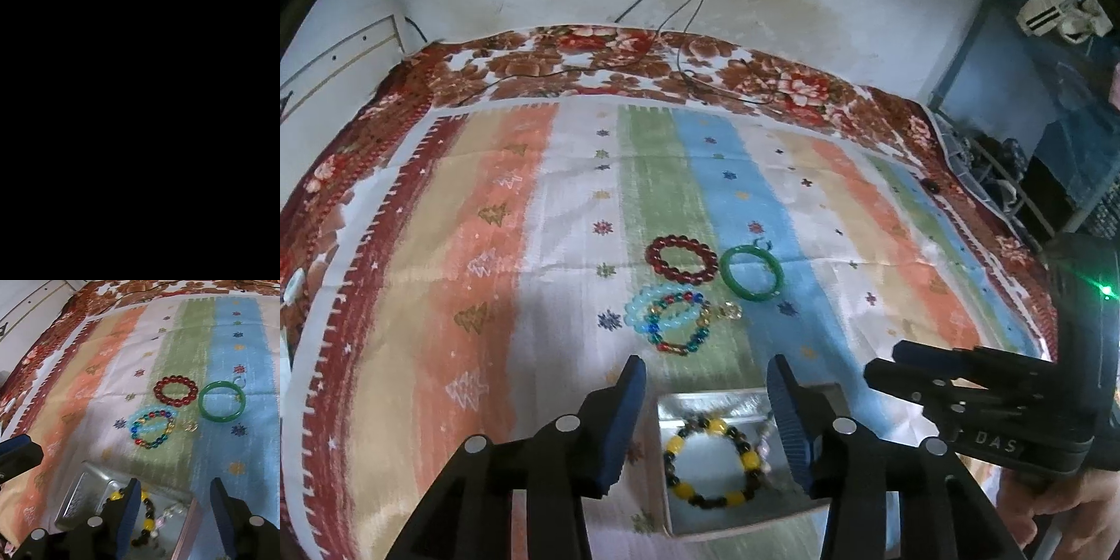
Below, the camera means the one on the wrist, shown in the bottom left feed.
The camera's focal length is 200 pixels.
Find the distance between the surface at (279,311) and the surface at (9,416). The surface at (279,311) and the surface at (9,416) are 82.4 centimetres apart.
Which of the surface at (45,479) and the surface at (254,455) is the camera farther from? Depth comparison of the surface at (45,479) and the surface at (254,455): the farther is the surface at (45,479).
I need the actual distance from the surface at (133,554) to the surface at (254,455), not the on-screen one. The estimated distance from the surface at (254,455) to the surface at (133,554) is 19.8 centimetres.
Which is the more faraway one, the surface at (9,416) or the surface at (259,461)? Between the surface at (9,416) and the surface at (259,461), the one lying at greater depth is the surface at (9,416).
